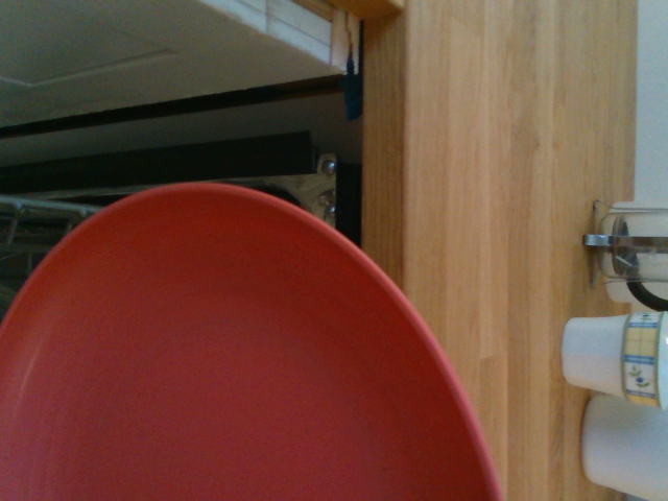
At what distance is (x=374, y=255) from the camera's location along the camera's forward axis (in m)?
0.32

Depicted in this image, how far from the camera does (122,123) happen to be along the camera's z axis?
47.3 cm

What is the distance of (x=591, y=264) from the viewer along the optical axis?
0.64 meters

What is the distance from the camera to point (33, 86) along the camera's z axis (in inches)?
15.10

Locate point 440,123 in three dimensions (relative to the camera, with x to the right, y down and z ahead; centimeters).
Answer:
(5.8, -6.6, 34.7)

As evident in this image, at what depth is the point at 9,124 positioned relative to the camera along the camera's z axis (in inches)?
19.24

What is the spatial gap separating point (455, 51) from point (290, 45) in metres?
0.11

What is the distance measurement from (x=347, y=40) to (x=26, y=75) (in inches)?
7.32

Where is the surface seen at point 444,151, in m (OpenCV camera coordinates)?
(0.060, -0.051, 0.349)

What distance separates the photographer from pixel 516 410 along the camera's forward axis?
0.45 metres

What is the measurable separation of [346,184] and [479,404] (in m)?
0.16

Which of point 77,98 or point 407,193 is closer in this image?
point 407,193

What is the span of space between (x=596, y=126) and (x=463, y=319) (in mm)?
379

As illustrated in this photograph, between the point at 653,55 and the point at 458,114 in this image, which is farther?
the point at 653,55

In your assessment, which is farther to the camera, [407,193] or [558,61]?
[558,61]

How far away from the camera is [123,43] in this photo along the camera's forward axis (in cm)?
30.4

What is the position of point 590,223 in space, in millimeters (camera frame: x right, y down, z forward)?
(254, -21, 635)

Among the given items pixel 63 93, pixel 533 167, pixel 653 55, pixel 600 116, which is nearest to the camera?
pixel 63 93

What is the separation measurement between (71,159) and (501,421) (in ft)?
1.25

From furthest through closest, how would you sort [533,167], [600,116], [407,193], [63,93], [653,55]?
[653,55], [600,116], [533,167], [63,93], [407,193]

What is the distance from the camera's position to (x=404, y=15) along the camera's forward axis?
1.038 feet

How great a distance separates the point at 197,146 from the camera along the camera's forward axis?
0.43 metres

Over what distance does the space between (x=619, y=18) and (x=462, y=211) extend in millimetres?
516
